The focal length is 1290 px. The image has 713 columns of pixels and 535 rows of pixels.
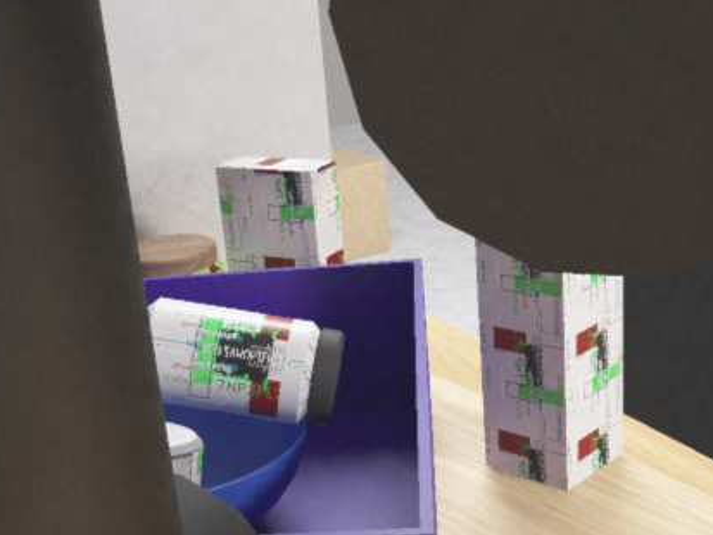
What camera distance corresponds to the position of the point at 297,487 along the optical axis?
0.862 m

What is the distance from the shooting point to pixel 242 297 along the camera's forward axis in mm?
946

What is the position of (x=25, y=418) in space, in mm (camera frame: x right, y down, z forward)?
(-94, 43, 358)

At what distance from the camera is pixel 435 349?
1.092m

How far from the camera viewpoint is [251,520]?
760mm

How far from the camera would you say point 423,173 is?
26.8cm

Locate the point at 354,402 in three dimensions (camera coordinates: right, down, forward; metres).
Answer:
(-0.001, 0.102, 0.969)

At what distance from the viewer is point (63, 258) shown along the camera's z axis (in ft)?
1.159

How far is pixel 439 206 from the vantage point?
0.882ft

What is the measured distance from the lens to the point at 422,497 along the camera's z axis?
590 millimetres

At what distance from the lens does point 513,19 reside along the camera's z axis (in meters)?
0.250
